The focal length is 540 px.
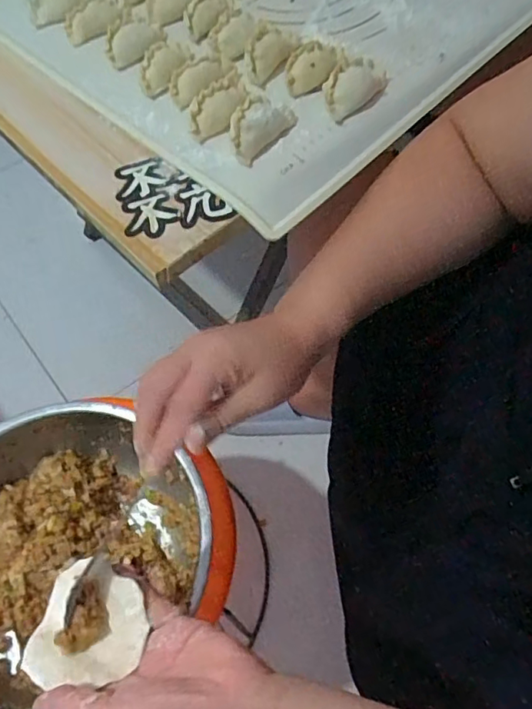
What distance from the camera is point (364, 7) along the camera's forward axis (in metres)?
0.470

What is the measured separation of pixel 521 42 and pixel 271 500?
0.615m

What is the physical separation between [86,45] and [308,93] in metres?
0.193

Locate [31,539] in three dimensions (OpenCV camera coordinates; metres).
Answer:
(-0.191, 0.150, 0.439)

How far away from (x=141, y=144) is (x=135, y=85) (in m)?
0.062

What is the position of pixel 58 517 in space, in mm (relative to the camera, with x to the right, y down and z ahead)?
(-173, 136, 451)

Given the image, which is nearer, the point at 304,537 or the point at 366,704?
the point at 366,704

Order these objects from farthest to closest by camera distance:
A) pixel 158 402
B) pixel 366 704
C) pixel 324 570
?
1. pixel 324 570
2. pixel 158 402
3. pixel 366 704

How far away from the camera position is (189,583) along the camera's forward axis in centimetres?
43.3

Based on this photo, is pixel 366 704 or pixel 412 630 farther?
pixel 412 630

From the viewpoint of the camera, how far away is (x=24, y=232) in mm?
1039

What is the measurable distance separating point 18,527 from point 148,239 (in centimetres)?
26.7

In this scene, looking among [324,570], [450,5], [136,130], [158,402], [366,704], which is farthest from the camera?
[324,570]

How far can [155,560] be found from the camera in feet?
1.492

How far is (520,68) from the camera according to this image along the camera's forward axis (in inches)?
14.25

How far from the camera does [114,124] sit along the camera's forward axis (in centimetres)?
40.5

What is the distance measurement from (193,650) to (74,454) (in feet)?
0.769

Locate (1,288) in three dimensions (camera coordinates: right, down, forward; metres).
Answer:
(-0.490, -0.122, 1.002)

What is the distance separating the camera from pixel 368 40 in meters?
0.444

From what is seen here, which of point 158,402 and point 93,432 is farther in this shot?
point 93,432

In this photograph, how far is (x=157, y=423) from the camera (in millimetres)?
309

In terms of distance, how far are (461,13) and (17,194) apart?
0.885 metres

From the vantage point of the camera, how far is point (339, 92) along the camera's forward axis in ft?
1.293
